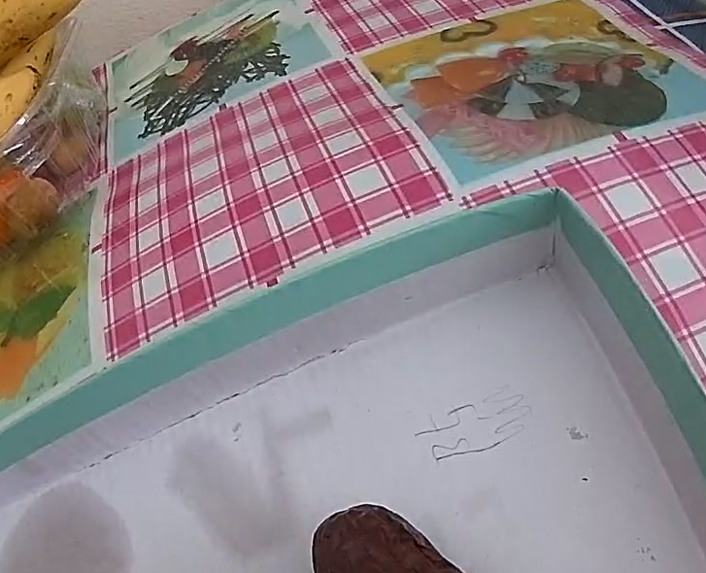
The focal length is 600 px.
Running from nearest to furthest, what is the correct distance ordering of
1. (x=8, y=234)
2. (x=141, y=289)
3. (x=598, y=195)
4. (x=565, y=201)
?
(x=565, y=201) → (x=598, y=195) → (x=141, y=289) → (x=8, y=234)

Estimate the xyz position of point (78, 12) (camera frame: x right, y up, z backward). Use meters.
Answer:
(-0.171, 0.184, -0.321)

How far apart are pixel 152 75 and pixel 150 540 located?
0.850 ft

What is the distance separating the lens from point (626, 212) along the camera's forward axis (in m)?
0.17

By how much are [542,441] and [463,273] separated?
49mm

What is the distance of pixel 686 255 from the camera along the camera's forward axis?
0.16 metres

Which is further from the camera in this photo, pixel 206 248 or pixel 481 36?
pixel 481 36

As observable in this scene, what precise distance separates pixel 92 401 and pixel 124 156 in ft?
0.51

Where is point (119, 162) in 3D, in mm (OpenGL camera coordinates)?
(-111, 65, -270)

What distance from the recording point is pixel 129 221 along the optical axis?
22.9 centimetres

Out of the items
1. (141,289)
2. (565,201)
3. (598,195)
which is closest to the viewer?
(565,201)

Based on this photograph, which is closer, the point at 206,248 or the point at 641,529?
the point at 641,529

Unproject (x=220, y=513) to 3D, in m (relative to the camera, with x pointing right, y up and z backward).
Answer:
(-0.036, -0.058, -0.147)

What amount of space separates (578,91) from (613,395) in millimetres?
123

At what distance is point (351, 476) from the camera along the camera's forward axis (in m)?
0.14

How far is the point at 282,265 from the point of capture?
187 millimetres

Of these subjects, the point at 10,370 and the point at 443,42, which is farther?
the point at 443,42

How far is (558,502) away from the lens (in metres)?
0.13

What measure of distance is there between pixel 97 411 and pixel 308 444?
0.204 ft

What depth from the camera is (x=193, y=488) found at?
153mm

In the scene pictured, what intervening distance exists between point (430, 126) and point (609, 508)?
0.14 m

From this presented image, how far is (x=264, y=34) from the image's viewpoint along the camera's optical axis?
30.0 cm

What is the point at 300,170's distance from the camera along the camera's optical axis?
0.21 meters
